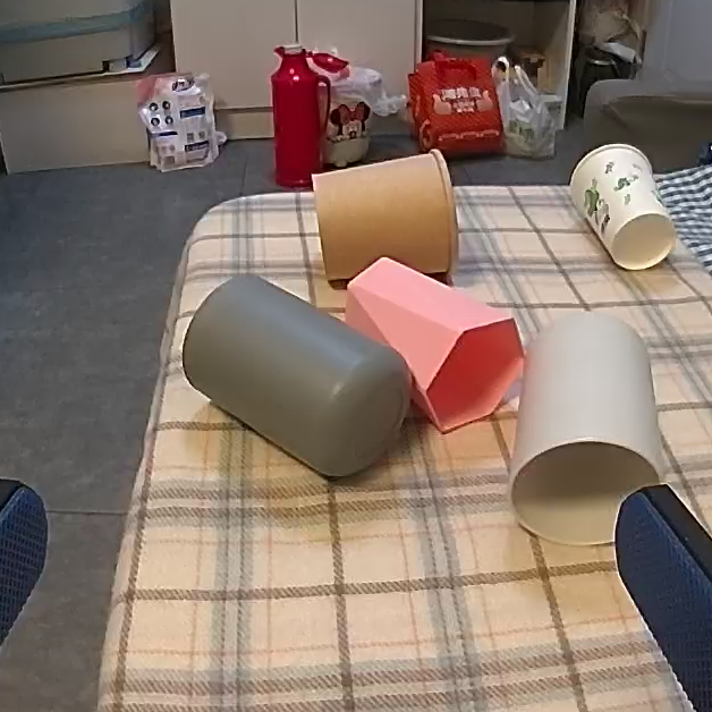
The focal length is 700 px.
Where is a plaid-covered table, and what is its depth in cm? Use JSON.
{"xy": [355, 706], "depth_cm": 23.9}
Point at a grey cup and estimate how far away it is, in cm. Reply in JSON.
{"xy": [294, 373], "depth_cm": 32.1}
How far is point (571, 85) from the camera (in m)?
2.18
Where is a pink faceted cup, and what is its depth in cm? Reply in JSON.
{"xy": [439, 340], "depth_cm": 34.4}
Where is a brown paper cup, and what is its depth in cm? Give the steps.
Location: (388, 212)
Edges: (318, 232), (455, 215)
Apparent span = sqrt((455 - 318)**2 + (232 - 215)**2) = 138 px
True span ~ 8.8 cm
Distance from the camera = focal length * true span / apparent span = 700 * 8.8 / 138 = 44.6 cm
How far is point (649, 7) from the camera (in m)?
2.02
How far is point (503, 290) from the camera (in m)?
0.48
